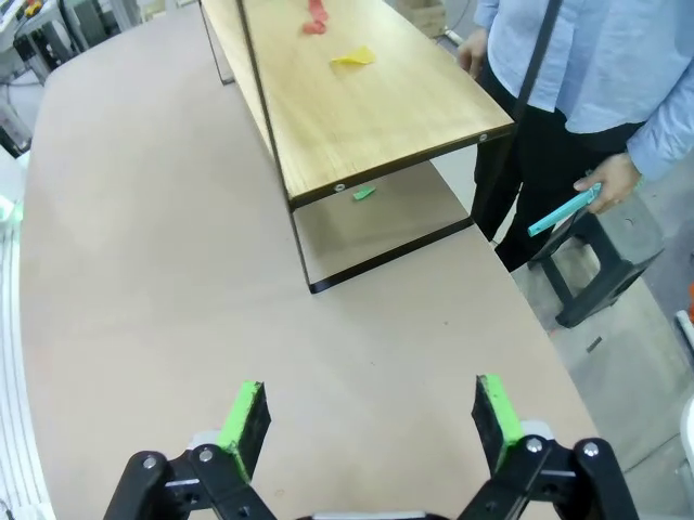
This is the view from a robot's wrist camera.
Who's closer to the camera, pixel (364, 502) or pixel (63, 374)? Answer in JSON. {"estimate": "pixel (364, 502)"}
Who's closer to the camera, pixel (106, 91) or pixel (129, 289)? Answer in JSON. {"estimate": "pixel (129, 289)"}
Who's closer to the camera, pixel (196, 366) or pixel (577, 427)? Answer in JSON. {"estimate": "pixel (577, 427)"}
